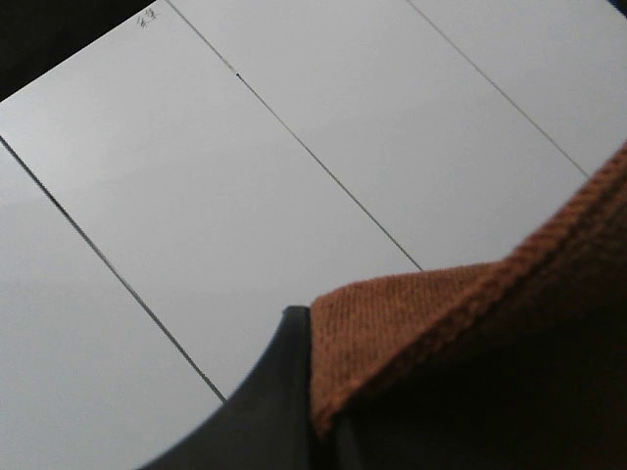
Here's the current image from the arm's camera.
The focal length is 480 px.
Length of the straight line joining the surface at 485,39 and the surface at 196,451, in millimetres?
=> approx 834mm
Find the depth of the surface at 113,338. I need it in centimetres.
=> Around 57.5cm.
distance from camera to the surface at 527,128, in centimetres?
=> That's 74.2cm.
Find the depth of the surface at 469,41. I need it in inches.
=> Roughly 30.5in from the viewpoint.
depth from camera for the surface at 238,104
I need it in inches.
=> Its depth is about 27.0in.
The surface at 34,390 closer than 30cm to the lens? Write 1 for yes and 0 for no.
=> 0
